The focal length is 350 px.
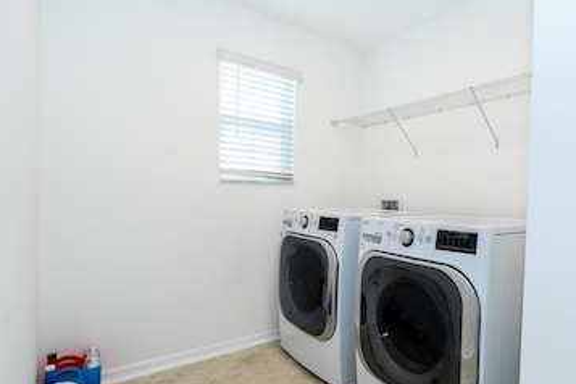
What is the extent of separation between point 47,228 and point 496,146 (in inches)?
102

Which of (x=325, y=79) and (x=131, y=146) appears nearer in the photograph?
(x=131, y=146)

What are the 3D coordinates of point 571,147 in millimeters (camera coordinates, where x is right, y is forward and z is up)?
(740, 765, 116)

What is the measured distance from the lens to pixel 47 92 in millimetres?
2138

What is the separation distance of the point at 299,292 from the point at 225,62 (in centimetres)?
164

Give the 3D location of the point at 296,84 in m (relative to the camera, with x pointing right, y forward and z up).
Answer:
(0.12, 2.78, 0.83)

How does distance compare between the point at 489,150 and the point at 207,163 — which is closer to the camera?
the point at 489,150

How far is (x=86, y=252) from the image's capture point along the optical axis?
7.24ft

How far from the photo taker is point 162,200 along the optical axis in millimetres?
2373

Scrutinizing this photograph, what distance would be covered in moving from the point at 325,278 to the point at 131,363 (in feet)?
4.17

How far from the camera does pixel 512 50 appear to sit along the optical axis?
1.89 m

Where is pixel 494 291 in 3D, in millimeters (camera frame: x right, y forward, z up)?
(753, 1110, -359)

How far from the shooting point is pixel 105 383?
2221mm

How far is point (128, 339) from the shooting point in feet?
7.47

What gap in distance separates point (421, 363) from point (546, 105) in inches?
43.0

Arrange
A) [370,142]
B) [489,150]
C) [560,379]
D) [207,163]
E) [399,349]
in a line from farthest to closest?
[370,142]
[207,163]
[489,150]
[399,349]
[560,379]

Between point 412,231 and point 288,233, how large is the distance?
3.56 feet

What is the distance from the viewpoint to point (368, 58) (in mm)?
3016

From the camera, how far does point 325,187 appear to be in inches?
114

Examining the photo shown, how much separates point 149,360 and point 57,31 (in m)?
1.92

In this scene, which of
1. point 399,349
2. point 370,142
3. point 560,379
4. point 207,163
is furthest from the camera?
point 370,142

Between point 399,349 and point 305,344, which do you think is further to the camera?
point 305,344

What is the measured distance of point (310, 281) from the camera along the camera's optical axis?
2.17 metres
